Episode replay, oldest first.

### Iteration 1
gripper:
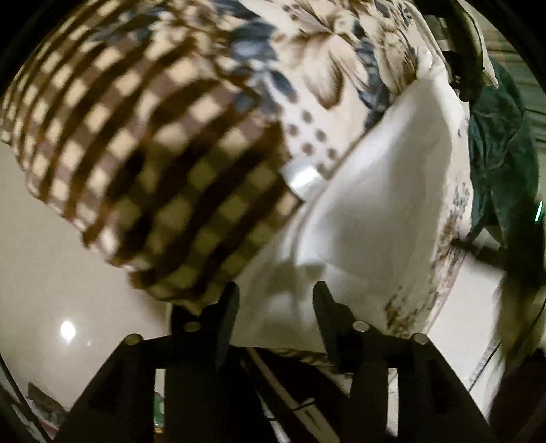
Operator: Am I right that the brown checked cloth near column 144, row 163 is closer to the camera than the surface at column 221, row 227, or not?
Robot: Yes.

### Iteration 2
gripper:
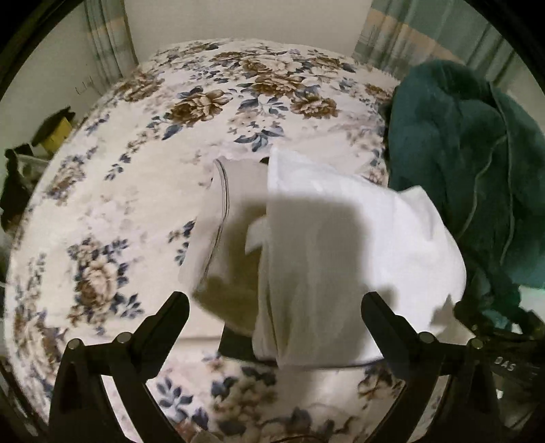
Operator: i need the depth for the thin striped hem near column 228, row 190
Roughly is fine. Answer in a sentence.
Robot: In camera coordinates, the thin striped hem near column 228, row 190 has a depth of 160 mm.
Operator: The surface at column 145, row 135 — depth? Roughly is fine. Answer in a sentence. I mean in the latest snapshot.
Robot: The depth of the surface at column 145, row 135 is 380 mm.
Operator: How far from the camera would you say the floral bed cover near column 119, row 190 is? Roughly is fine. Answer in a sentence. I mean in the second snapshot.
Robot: The distance from the camera to the floral bed cover near column 119, row 190 is 325 mm.
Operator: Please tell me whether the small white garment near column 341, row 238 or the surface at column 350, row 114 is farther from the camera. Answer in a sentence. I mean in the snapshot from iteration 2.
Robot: Of the pair the small white garment near column 341, row 238 and the surface at column 350, row 114, the one farther out is the surface at column 350, row 114.
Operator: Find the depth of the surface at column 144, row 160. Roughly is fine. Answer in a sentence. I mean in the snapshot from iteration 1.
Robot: The surface at column 144, row 160 has a depth from the camera of 119 mm.
